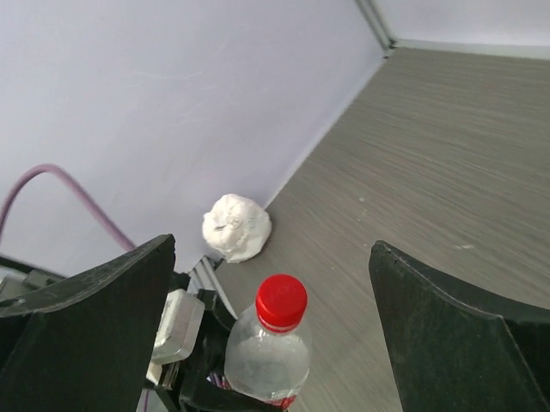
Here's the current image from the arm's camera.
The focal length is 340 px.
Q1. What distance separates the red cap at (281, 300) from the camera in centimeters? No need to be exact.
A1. From the lens, the red cap at (281, 300) is about 20 cm away.

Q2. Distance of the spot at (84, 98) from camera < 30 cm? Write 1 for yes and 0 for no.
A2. 0

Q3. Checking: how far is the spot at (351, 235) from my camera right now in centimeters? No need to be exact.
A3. Seen from the camera, the spot at (351, 235) lies at a depth of 62 cm.

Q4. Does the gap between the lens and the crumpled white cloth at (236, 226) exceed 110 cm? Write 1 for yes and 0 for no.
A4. 0

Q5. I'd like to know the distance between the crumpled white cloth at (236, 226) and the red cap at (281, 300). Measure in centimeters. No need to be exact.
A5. The distance of the crumpled white cloth at (236, 226) from the red cap at (281, 300) is about 52 cm.

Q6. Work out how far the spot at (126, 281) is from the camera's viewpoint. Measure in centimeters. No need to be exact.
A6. The spot at (126, 281) lies at roughly 10 cm from the camera.

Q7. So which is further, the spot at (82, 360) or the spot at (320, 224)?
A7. Seen from the camera, of the spot at (82, 360) and the spot at (320, 224) the further one is the spot at (320, 224).

